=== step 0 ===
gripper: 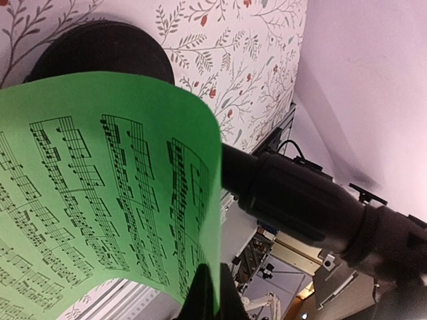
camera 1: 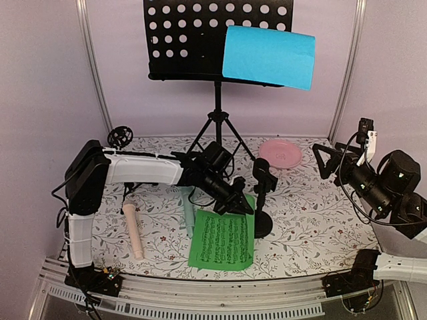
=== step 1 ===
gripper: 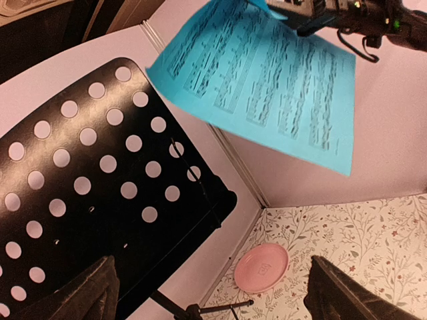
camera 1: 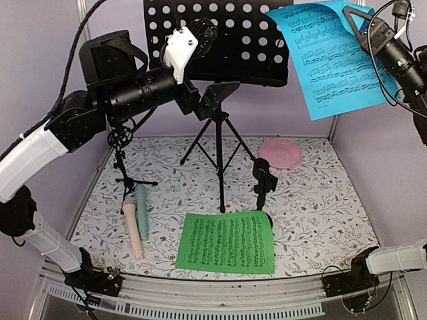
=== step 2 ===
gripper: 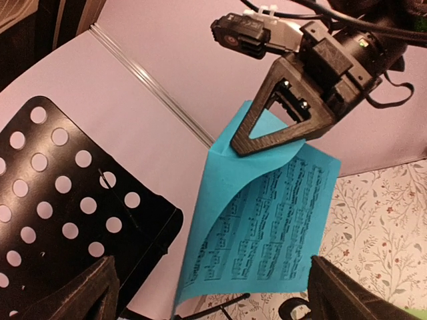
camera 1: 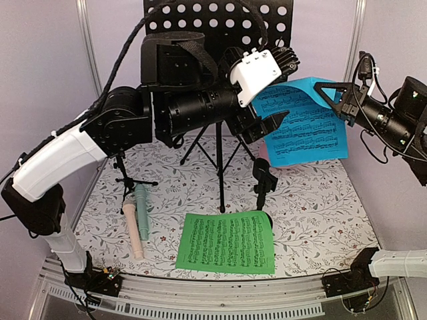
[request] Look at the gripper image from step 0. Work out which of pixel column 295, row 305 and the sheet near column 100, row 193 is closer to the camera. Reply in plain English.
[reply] Between pixel column 295, row 305 and the sheet near column 100, row 193, the one that comes first in depth is the sheet near column 100, row 193.
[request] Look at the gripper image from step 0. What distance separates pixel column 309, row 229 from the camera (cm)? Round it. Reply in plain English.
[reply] Pixel column 309, row 229 has a depth from the camera of 7 cm.
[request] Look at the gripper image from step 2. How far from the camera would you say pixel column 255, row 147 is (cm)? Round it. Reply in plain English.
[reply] The range from the camera to pixel column 255, row 147 is 17 cm.
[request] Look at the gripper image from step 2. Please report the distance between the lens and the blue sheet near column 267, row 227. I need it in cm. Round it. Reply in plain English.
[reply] In camera coordinates, the blue sheet near column 267, row 227 has a depth of 22 cm.
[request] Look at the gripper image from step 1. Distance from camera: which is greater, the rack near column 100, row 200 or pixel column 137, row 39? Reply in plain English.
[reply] Looking at the rack near column 100, row 200 and pixel column 137, row 39, the one further back is pixel column 137, row 39.
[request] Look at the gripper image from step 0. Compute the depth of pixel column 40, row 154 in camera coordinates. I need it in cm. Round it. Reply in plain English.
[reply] Pixel column 40, row 154 appears at a camera distance of 9 cm.
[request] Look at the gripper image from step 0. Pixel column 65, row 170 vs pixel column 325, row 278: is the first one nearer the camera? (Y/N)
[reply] Y
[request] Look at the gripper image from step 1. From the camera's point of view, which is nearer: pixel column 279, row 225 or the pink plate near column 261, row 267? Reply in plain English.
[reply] For pixel column 279, row 225 versus the pink plate near column 261, row 267, closer to the camera is the pink plate near column 261, row 267.
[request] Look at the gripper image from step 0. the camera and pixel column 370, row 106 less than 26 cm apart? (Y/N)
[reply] N
